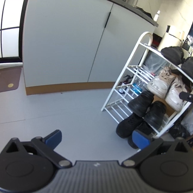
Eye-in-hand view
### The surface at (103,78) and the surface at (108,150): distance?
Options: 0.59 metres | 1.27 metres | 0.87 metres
0.59 metres

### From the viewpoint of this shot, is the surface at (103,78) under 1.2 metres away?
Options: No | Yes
Yes

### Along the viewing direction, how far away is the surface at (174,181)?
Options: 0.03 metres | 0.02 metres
0.03 metres

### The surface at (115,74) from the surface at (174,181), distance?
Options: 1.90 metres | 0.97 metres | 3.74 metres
0.97 metres

